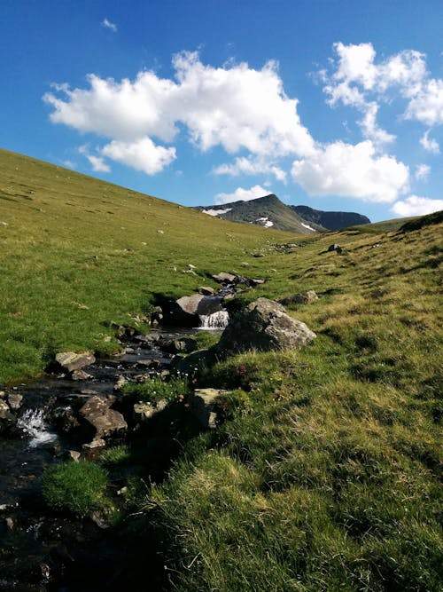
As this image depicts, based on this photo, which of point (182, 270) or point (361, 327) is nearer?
point (361, 327)

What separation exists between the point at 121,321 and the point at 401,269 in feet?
72.9

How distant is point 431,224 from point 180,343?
4303 centimetres

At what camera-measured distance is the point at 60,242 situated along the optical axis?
46281mm

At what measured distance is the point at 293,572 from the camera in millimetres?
5723

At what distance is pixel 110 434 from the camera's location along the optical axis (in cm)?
1320

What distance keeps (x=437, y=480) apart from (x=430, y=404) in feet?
9.88

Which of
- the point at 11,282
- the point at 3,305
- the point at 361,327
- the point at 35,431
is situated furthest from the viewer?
the point at 11,282

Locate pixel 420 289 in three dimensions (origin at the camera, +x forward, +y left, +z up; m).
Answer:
(21.75, -11.66, 0.36)

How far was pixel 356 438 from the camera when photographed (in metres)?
8.34

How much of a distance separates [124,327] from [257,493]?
19.3 m

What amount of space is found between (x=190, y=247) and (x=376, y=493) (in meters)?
58.8

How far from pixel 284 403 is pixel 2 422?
10.0 m

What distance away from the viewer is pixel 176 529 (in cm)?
699

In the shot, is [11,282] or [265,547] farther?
[11,282]

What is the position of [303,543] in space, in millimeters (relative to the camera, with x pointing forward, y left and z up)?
(6098, -1347, -4063)

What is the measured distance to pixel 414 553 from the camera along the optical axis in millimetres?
5598

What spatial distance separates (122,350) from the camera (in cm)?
2220

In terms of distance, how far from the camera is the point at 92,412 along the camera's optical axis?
551 inches

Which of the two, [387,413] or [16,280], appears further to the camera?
[16,280]

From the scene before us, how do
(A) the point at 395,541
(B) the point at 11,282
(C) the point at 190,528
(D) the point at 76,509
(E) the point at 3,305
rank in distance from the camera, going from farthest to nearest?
(B) the point at 11,282
(E) the point at 3,305
(D) the point at 76,509
(C) the point at 190,528
(A) the point at 395,541

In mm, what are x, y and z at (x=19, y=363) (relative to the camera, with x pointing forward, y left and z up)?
(17766, 9652, -3224)

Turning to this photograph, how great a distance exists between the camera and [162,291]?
33031 mm
